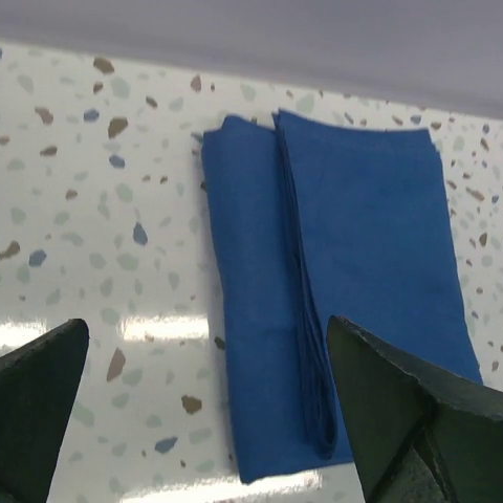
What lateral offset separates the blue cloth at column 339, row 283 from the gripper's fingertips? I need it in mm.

105 right

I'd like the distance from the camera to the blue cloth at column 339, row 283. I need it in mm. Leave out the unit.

359

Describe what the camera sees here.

A folded blue cloth lies on a shiny white surface speckled with grey, green and brown flecks. Dark gripper fingers reach in from the lower left and lower right, and a plain greyish band runs along the top.

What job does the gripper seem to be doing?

It seems to be folding or handling a piece of fabric.

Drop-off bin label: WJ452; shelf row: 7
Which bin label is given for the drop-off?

WJ452

